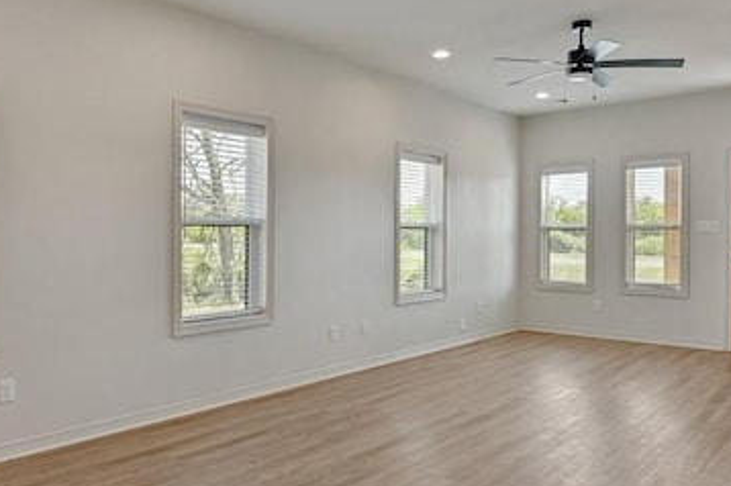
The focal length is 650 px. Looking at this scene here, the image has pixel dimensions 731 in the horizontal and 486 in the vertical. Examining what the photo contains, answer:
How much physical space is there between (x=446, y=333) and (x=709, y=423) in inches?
124

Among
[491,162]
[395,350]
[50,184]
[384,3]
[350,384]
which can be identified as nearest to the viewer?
[50,184]

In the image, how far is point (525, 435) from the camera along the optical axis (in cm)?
419

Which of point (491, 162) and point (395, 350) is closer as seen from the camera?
point (395, 350)

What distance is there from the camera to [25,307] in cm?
368

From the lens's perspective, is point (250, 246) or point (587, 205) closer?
point (250, 246)

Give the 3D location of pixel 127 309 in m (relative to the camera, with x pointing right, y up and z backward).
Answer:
(-1.58, -0.44, -4.19)

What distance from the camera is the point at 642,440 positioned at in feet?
13.6

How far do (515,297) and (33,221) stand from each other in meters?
6.48

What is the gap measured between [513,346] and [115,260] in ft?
15.9

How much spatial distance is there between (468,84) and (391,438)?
13.8ft

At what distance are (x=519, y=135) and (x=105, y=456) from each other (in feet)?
22.4

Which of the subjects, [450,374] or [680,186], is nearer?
[450,374]

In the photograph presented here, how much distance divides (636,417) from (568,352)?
2.52 meters

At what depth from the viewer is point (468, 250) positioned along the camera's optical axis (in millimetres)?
7758

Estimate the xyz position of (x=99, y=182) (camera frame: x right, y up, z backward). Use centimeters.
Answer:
(-171, 38, -404)

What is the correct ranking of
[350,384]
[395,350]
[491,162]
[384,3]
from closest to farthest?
[384,3] → [350,384] → [395,350] → [491,162]

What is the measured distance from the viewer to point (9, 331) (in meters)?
3.61

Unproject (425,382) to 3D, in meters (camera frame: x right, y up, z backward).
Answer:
(0.51, -1.22, -5.63)

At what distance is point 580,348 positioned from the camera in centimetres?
744

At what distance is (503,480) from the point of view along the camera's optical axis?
342 centimetres

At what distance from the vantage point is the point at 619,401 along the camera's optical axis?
201 inches

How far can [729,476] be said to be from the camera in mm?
3570
